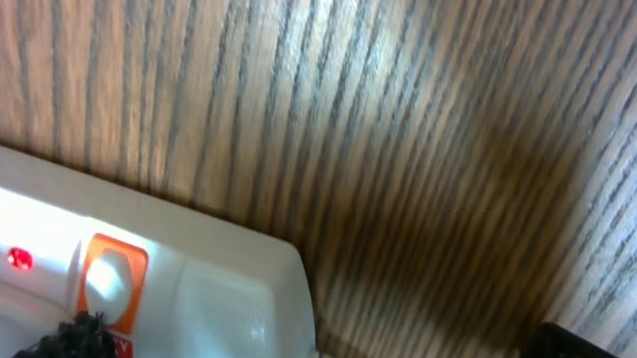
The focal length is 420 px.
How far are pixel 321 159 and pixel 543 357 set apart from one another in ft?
0.215

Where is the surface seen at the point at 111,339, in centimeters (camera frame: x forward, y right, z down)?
(9.4, -4.6, 3.6)

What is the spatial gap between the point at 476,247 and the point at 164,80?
8.3 centimetres

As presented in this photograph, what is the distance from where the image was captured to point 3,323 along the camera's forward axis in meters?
0.085

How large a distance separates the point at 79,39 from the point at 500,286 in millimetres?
117

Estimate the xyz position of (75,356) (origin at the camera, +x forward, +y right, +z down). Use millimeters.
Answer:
(79, -46, 34)

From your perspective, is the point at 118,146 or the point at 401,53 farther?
the point at 118,146

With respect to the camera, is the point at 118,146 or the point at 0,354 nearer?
the point at 0,354

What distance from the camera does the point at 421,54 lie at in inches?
3.28

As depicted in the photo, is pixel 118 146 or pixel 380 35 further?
pixel 118 146

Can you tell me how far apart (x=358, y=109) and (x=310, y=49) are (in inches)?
0.63

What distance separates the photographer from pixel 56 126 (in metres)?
0.116

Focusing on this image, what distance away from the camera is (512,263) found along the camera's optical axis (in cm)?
9.3

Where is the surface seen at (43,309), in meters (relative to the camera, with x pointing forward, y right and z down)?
(0.095, -0.062, 0.030)

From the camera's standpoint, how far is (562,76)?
78 millimetres

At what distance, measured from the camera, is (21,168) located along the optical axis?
112 millimetres

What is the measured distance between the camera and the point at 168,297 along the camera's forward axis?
0.094 m

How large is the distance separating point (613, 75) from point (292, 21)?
0.062 metres

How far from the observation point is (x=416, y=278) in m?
0.101

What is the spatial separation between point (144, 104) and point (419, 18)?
6.8cm

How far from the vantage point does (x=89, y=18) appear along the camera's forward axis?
101 millimetres
